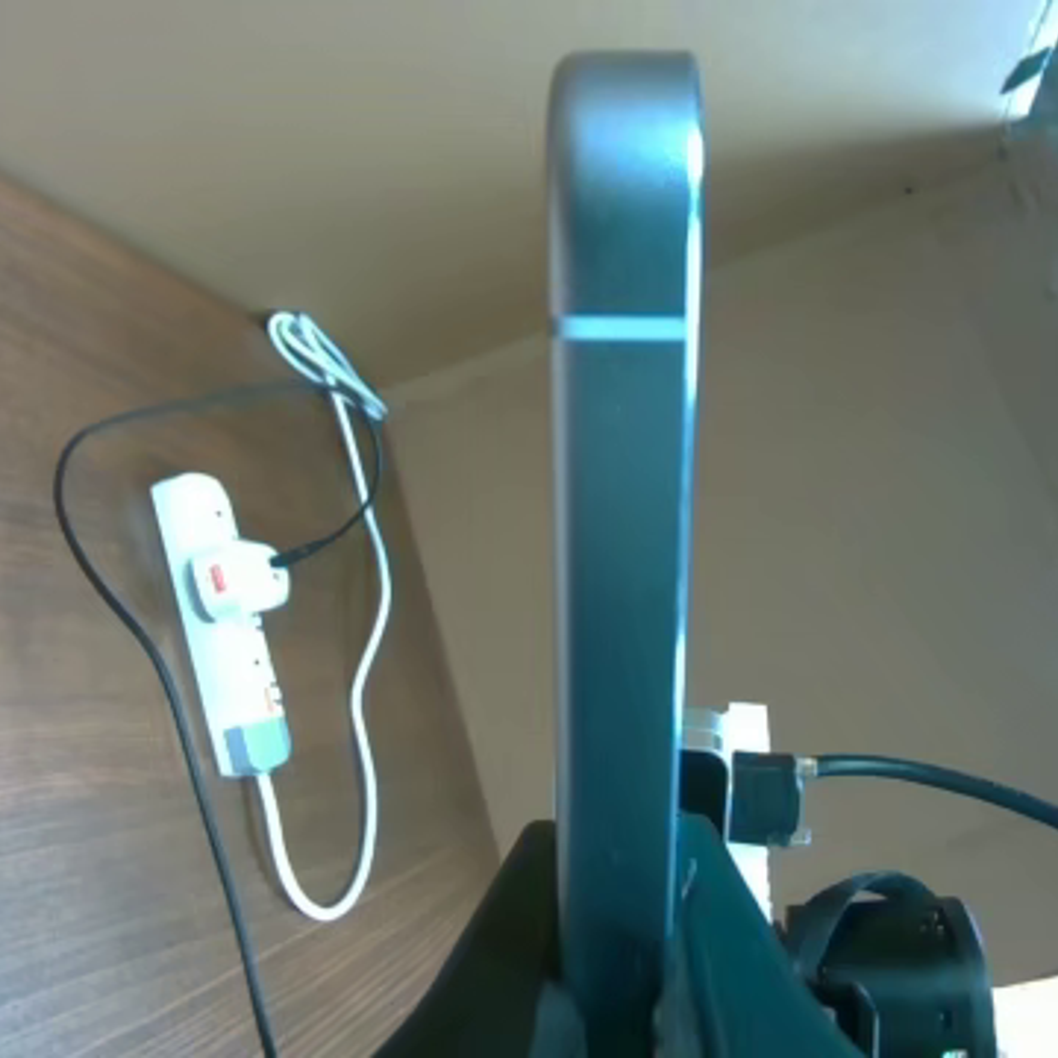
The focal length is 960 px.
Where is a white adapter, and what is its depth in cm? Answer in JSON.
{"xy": [227, 583], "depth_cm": 59.9}
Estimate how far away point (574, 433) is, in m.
0.060
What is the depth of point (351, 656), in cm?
82.6
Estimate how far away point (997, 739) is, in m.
0.897
